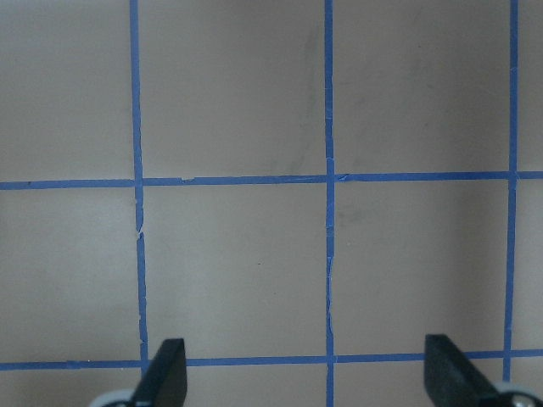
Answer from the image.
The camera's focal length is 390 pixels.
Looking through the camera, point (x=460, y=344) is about 52.3 centimetres away.
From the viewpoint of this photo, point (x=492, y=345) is 52.4 centimetres away.
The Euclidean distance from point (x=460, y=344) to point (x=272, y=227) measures 29.5 centimetres.
